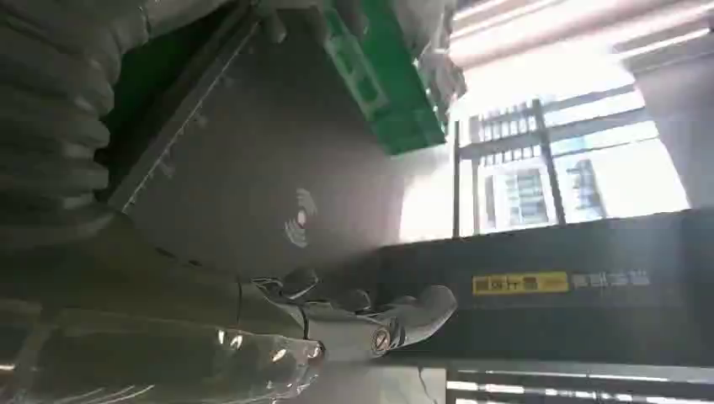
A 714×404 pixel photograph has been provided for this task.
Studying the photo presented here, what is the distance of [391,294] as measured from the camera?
35.5 centimetres
